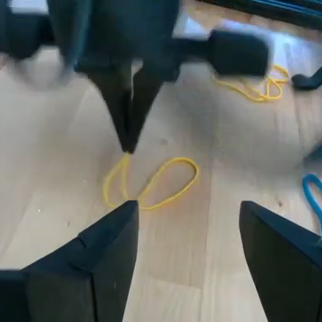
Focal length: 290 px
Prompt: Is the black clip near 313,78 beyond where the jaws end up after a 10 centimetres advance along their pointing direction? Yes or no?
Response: yes

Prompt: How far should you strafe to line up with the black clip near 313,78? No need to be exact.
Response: 18 centimetres to the right

